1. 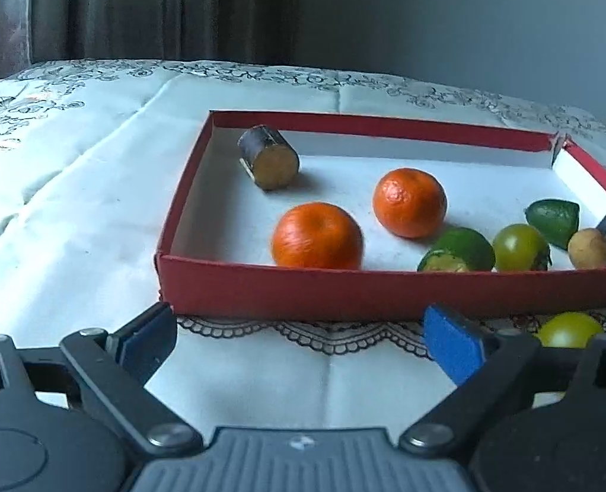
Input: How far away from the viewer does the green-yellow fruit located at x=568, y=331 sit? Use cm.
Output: approx. 16.9 centimeters
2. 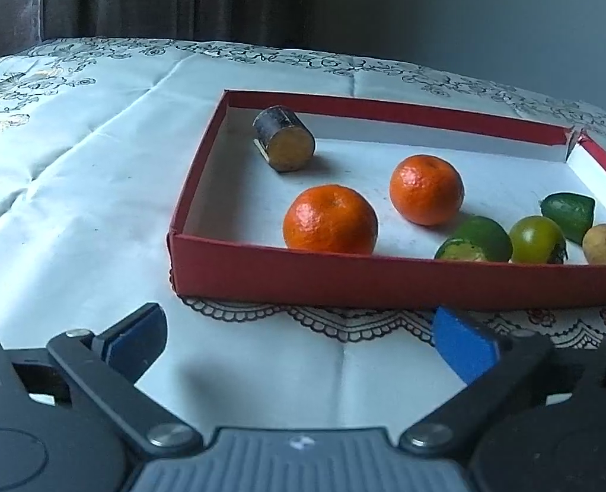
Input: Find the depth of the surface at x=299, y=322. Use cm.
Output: approx. 18.8 centimeters
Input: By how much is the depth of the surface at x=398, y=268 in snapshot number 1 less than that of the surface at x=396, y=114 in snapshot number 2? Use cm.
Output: 9.5 centimeters
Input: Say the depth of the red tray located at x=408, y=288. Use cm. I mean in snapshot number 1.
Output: approx. 18.7 centimeters
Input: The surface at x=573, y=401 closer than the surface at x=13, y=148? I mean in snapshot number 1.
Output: yes
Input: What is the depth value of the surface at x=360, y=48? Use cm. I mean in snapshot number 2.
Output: approx. 117.6 centimeters
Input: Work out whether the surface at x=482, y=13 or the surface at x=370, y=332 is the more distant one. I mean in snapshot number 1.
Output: the surface at x=482, y=13
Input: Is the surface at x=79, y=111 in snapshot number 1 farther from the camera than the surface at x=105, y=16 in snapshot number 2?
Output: no
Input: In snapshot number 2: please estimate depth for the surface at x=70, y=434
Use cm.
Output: approx. 5.9 centimeters
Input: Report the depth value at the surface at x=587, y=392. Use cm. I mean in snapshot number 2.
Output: approx. 6.7 centimeters
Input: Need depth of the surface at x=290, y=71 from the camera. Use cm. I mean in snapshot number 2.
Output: approx. 47.5 centimeters
